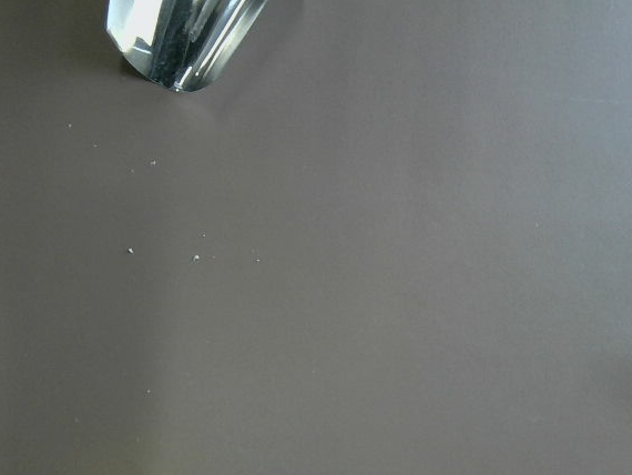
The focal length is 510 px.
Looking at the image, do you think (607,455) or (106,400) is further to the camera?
(607,455)

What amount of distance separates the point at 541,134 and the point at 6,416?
38.5cm

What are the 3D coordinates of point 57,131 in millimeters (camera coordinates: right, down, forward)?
(-158, -65, 313)

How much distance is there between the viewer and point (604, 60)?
0.341 metres

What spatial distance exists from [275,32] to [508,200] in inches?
7.36

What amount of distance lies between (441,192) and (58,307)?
252 mm

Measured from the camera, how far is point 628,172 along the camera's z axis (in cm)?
34.6

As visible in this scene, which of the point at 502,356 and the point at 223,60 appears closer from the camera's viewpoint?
the point at 223,60

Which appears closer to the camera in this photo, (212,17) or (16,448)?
(212,17)

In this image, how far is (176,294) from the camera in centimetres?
32.4

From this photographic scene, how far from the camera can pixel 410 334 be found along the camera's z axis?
13.30 inches

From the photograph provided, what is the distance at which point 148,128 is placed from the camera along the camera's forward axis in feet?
1.042

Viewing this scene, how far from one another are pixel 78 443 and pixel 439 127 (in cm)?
30.4

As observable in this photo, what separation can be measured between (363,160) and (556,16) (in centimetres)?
16.3

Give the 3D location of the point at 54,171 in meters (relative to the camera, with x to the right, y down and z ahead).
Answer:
(-0.159, -0.040, 0.314)

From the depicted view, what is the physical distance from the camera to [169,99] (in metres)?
0.318

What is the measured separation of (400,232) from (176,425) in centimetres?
18.8

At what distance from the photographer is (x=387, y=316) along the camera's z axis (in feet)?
1.102

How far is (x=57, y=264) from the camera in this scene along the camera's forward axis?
31.6 centimetres

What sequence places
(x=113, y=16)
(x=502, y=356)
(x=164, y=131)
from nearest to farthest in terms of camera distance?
(x=113, y=16)
(x=164, y=131)
(x=502, y=356)

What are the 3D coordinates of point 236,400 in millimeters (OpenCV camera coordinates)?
(-50, 104, 330)

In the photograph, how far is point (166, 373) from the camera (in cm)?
32.5

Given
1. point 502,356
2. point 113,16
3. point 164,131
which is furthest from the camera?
point 502,356
